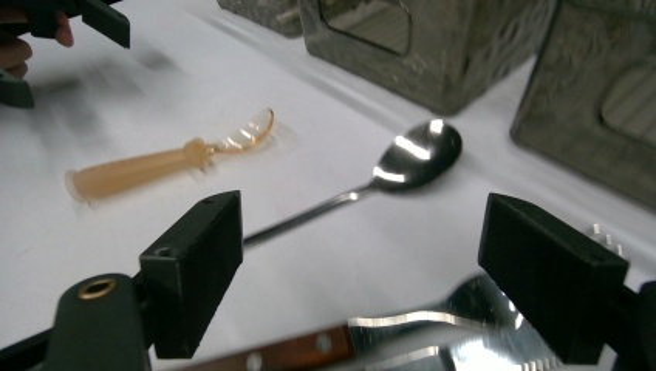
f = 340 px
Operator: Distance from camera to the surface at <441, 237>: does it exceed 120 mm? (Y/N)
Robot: Y
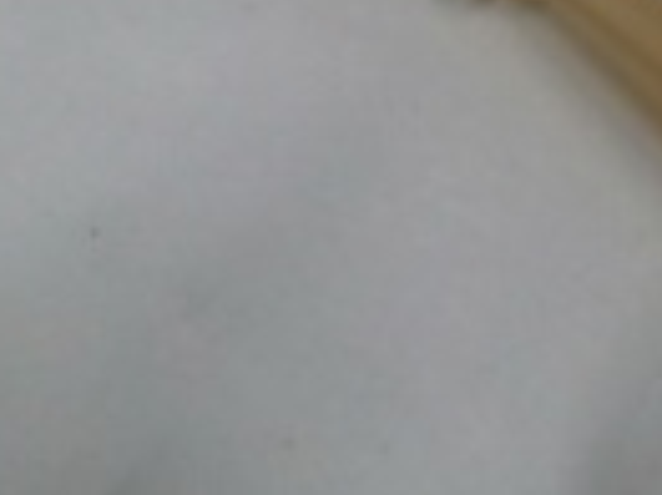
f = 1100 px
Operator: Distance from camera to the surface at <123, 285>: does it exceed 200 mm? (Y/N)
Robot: N
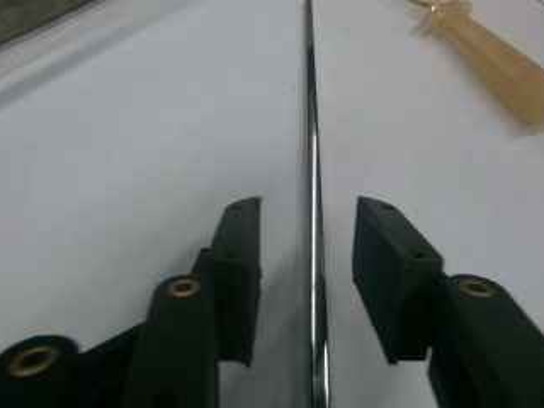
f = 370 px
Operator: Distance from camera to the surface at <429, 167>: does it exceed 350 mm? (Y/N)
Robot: N
